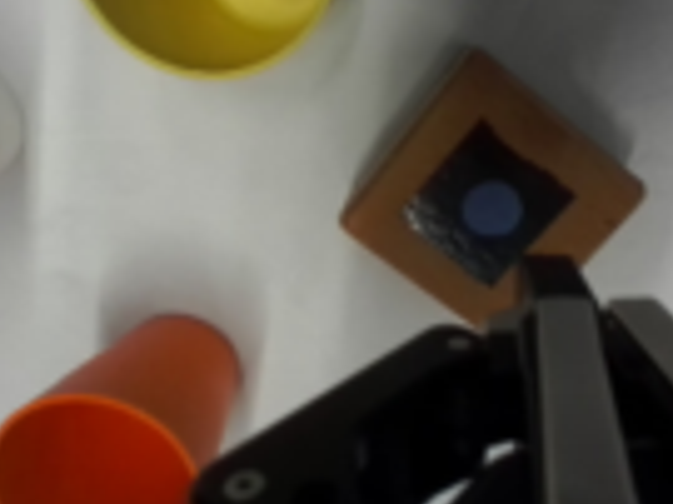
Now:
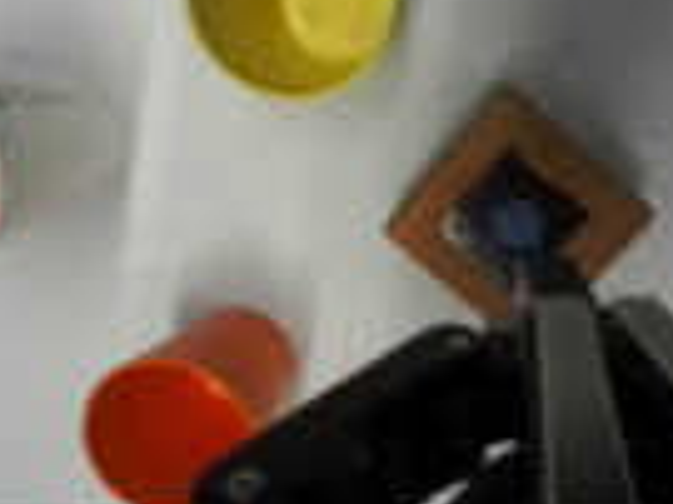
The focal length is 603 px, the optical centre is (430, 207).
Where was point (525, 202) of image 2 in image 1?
[501, 183]
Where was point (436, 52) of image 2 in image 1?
[389, 11]
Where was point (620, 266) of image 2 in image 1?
[609, 250]
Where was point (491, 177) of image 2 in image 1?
[460, 156]
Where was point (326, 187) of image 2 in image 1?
[269, 173]
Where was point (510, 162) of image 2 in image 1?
[482, 138]
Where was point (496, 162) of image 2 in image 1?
[465, 139]
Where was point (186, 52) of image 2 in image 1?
[89, 18]
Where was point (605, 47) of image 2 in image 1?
[583, 1]
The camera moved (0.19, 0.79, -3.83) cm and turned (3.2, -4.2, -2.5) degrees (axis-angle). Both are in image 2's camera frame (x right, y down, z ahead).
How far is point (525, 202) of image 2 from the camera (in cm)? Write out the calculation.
Match in image 1: (501, 183)
Lens distortion: small
Without the rotation = (501, 183) rotated by (-3.2, 4.2, 2.5) degrees = (546, 221)
Shift in x = 546 - 525 = 21 px
Pixels from centre = 546 - 430 = 116 px
Depth = (focal length * move right - pixels from centre * move ahead) / shift = (603 * 0.19 - 116 * (-3.83)) / 21 = (114.57 - (-444.28)) / 21 = 558.85 / 21 = 26.6 cm
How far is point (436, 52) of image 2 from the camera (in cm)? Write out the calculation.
Match in image 1: (389, 11)
Lens distortion: small
Without the rotation = (389, 11) rotated by (-3.2, 4.2, 2.5) degrees = (441, 47)
Shift in x = 441 - 436 = 5 px, too small to triangulate
Depth by eye ~ 30.3 cm
